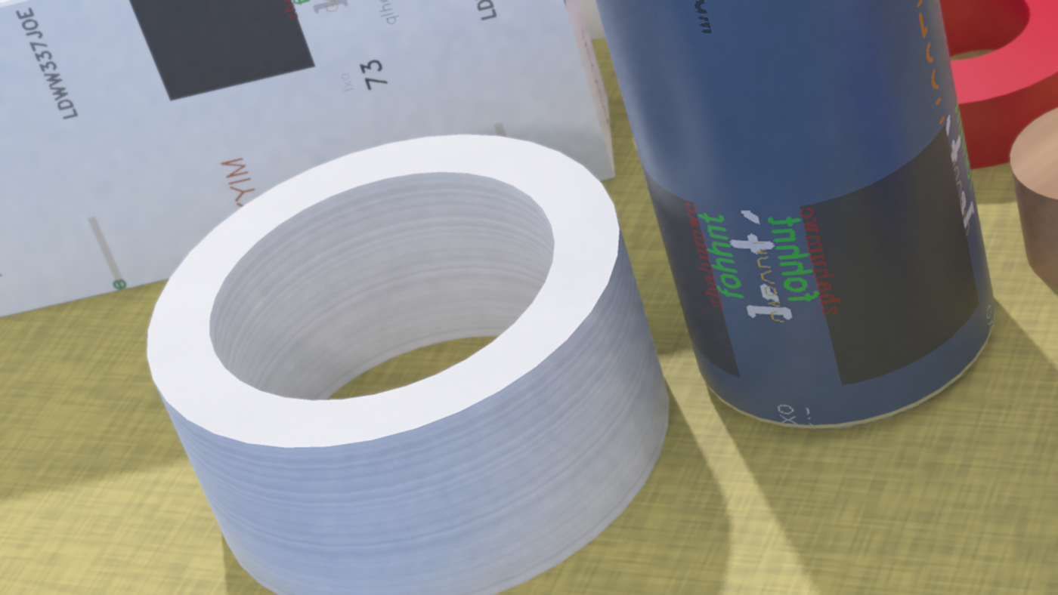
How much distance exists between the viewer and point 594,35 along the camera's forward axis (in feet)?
2.237

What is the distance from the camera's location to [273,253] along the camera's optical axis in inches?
22.19

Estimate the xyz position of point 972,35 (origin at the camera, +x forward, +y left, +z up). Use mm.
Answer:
(629, -110, 65)

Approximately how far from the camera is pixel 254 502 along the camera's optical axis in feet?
1.699

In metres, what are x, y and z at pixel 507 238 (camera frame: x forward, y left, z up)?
(0.566, 0.005, 0.013)

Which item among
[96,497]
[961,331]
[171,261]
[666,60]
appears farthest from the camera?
[171,261]

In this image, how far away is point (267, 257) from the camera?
56.3cm

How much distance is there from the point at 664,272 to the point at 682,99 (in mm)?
111

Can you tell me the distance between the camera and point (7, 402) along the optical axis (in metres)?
0.620

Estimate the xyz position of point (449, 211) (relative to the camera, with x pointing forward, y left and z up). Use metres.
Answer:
(0.569, 0.018, 0.019)

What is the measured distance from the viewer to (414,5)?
597mm

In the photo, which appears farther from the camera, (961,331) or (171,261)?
(171,261)

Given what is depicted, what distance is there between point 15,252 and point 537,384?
0.190 meters

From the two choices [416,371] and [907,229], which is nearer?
[907,229]

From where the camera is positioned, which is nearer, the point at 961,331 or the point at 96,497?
the point at 961,331

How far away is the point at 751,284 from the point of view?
511 millimetres

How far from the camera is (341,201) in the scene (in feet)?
1.862

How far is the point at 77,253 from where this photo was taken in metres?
0.637

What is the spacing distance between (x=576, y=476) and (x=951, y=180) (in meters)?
0.097

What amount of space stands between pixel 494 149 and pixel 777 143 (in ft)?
0.314

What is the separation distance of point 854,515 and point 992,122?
11.9 centimetres

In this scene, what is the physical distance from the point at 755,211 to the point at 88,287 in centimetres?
21.5

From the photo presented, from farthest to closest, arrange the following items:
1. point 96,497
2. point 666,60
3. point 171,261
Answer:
point 171,261, point 96,497, point 666,60
